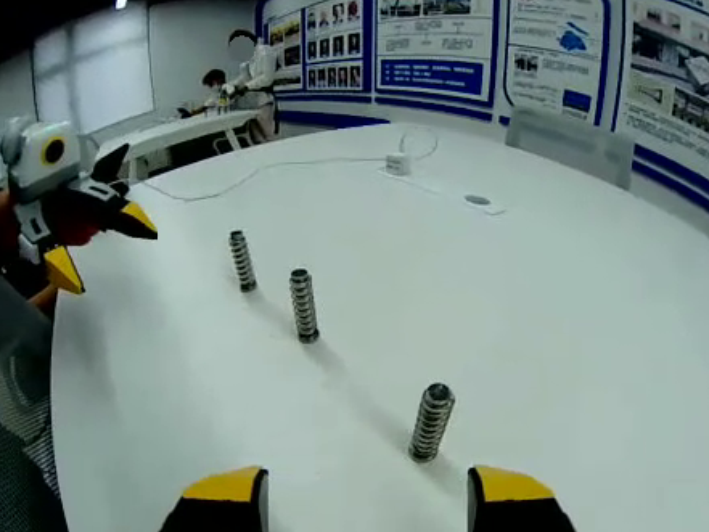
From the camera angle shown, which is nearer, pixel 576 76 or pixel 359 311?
pixel 359 311

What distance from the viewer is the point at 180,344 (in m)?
0.250

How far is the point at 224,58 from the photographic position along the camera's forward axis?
3882 mm

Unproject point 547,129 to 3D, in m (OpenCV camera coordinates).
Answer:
(0.607, -0.464, 0.907)

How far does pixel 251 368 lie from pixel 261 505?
6.18 inches

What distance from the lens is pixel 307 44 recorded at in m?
3.261

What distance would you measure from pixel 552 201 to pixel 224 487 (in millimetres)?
635

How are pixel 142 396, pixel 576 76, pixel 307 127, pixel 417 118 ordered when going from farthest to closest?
pixel 307 127 > pixel 417 118 > pixel 576 76 > pixel 142 396

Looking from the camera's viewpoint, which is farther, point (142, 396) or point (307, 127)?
point (307, 127)

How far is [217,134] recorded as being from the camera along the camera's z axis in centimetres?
235.2

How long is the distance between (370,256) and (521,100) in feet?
7.004

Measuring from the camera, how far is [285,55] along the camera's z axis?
3641 millimetres

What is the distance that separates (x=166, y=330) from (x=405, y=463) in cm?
22.8

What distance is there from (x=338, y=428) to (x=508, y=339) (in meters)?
0.153

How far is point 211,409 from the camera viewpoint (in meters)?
0.197

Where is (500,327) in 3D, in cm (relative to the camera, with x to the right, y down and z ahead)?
(12.2, 4.9, 26.0)

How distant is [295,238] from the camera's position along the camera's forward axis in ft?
1.309

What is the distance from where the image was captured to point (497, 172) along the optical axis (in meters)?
0.672

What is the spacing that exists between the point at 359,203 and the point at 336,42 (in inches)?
129.75

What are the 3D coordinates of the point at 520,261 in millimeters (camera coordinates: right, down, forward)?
(187, -10, 354)

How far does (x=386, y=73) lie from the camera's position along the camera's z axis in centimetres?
263.9

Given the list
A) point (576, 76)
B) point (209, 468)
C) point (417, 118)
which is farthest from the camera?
point (417, 118)

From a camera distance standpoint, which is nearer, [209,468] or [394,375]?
[209,468]
